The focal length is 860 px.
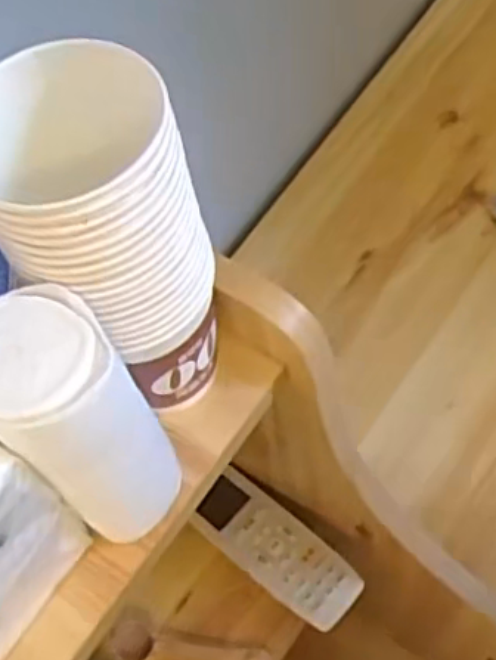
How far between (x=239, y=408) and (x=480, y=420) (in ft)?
1.28

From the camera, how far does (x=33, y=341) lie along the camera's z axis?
0.28 metres

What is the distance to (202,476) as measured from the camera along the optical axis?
392mm

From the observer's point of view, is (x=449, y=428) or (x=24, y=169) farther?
(x=449, y=428)

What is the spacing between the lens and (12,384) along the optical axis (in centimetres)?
27.5

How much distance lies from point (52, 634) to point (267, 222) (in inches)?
23.38

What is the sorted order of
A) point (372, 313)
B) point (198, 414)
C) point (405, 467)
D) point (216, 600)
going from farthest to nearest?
point (372, 313), point (405, 467), point (216, 600), point (198, 414)

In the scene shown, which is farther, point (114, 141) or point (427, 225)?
point (427, 225)

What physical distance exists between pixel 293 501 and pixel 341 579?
2.65 inches

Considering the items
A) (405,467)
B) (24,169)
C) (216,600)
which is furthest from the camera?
(405,467)

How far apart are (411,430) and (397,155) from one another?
34.6 centimetres

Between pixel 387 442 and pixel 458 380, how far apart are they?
0.289 feet

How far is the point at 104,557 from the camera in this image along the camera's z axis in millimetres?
373

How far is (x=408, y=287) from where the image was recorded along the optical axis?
2.651ft

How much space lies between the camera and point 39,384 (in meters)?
0.28

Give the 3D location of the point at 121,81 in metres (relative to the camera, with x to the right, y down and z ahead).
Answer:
(-0.044, -0.086, 0.301)

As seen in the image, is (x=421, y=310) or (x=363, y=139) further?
(x=363, y=139)

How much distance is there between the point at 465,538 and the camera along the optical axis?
2.234 ft

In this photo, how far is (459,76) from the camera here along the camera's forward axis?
95.2cm

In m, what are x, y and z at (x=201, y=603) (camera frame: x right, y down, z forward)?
(-0.034, 0.201, 0.623)

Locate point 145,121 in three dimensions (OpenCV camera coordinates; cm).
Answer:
(-3.8, -7.6, 31.5)

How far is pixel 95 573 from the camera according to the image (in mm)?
369

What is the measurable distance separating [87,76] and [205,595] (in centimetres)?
43.6
